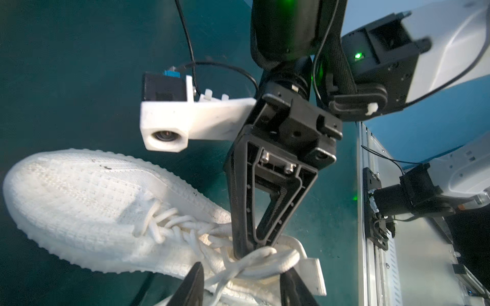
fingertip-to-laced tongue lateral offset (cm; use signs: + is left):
-1
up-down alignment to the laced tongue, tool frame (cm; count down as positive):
1
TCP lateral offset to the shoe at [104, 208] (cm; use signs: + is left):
11
